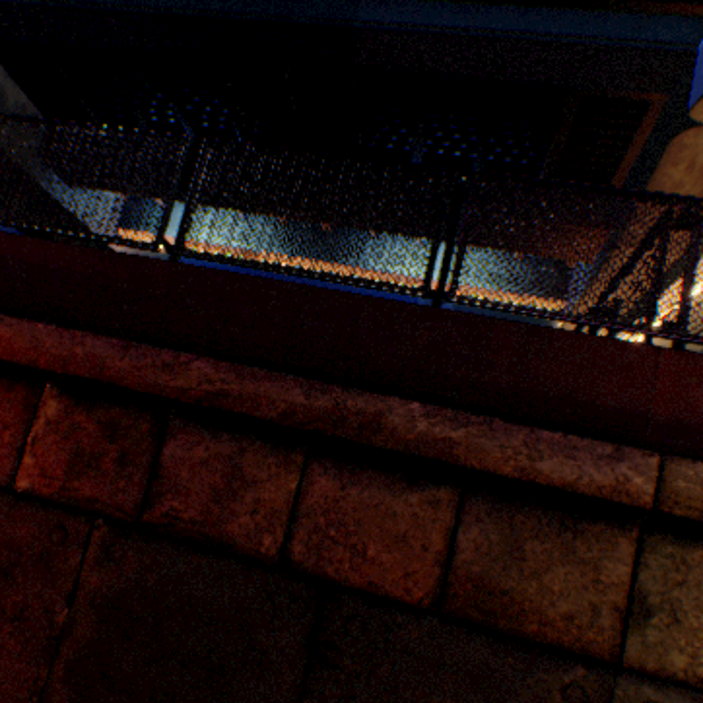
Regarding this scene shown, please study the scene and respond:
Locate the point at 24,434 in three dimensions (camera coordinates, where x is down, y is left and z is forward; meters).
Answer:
(0.72, 2.84, 5.11)

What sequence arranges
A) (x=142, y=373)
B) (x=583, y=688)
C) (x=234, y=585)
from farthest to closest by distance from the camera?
1. (x=142, y=373)
2. (x=234, y=585)
3. (x=583, y=688)

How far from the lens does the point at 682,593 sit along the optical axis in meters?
4.28

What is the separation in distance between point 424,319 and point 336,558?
6.67 ft

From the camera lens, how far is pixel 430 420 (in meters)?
4.60

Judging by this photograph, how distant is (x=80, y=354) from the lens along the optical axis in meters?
5.06

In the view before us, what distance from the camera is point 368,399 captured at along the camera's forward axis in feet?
15.4

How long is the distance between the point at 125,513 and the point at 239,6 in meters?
15.3

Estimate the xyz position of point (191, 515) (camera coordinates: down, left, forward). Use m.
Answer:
(1.32, 1.29, 4.77)

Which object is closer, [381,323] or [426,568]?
[426,568]

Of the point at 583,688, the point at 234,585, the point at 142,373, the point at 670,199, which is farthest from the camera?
the point at 670,199

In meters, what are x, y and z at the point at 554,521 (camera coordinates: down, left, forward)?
(1.22, -1.42, 4.48)

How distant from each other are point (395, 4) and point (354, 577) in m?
15.0

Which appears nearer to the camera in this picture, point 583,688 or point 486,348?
point 583,688

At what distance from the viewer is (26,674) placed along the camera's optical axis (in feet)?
15.2

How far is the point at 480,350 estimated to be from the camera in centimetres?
508

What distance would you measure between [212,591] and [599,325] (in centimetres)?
365

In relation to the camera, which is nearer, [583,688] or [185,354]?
[583,688]

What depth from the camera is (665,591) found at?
4.29 meters

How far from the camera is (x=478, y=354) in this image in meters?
5.07

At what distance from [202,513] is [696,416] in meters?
3.77

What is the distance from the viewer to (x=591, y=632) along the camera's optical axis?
4.27m

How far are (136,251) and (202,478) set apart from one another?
24.5m
